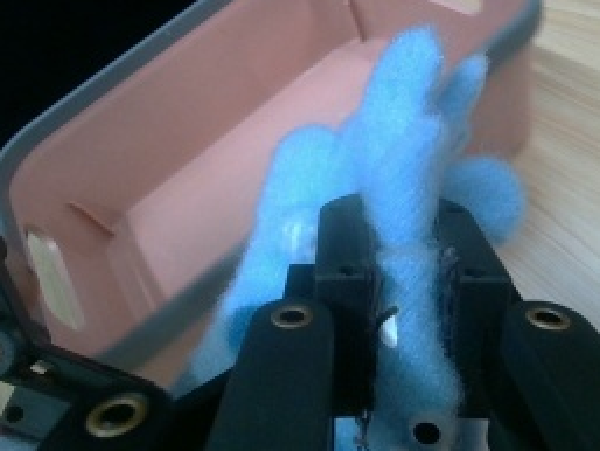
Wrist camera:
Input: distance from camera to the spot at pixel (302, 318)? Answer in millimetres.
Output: Approx. 73 mm.
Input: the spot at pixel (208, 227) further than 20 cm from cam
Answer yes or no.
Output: Yes.
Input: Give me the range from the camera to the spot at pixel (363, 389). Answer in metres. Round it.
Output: Approx. 0.08 m.
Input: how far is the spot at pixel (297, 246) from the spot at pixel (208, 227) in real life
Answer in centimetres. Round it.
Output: Approx. 24 cm.
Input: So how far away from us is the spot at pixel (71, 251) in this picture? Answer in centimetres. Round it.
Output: Approx. 32 cm.
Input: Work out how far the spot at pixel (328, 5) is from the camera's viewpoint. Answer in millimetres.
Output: Approx. 356 mm.
